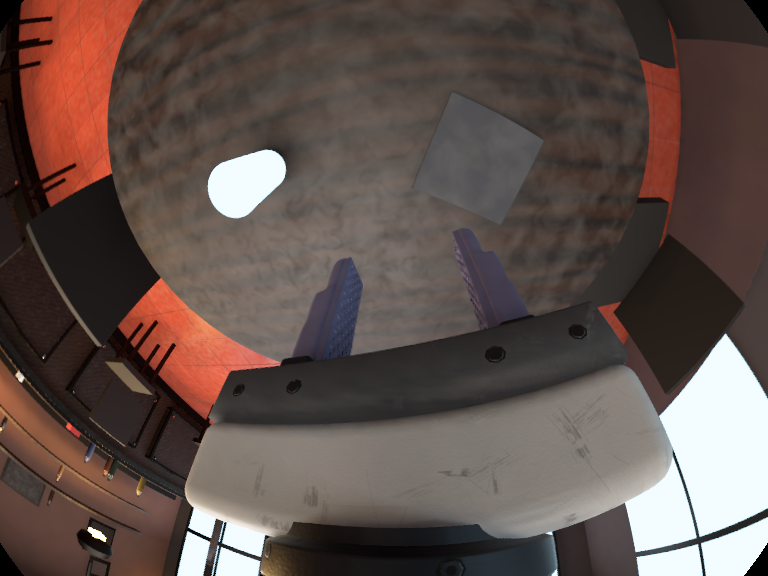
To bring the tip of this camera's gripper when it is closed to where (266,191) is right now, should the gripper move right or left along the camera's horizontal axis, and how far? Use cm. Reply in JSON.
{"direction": "left", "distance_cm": 14.7}

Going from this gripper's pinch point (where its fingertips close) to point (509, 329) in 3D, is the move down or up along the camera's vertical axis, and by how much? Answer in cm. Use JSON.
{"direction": "down", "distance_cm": 2.6}

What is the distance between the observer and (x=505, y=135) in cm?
29.4

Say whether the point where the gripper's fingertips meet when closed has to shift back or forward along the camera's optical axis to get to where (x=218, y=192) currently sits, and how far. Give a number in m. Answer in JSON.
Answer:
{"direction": "forward", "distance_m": 0.121}

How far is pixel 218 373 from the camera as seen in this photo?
202.0 centimetres

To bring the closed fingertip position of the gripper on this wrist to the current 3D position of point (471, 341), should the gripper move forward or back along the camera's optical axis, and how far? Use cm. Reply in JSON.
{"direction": "back", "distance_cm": 9.0}

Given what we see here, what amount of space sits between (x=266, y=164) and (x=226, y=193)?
0.06 meters

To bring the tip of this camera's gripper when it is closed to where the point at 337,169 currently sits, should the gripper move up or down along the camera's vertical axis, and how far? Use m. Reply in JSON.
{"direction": "up", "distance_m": 0.140}

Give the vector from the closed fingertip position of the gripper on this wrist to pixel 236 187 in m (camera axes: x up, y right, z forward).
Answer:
(0.113, -0.201, 0.154)

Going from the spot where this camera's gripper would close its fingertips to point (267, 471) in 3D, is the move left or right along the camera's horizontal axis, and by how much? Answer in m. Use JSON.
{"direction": "left", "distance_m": 0.036}

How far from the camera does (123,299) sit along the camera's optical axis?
21.21 inches

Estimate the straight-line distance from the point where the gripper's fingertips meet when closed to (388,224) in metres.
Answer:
0.24

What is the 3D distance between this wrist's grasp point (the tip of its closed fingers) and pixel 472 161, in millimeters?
245

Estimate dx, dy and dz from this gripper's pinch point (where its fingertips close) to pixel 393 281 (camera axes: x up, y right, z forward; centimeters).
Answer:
(-0.6, 0.4, 29.1)

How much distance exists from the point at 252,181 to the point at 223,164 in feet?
0.32

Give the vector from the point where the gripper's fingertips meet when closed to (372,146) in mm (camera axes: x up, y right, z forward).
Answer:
(163, -26, 169)

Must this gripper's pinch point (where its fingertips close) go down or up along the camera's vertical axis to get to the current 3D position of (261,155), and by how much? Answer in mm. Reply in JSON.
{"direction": "up", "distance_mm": 144}

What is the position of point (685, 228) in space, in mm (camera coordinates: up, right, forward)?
(342, 1732, 886)

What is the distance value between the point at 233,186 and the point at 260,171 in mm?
66

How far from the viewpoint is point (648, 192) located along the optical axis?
3.147ft
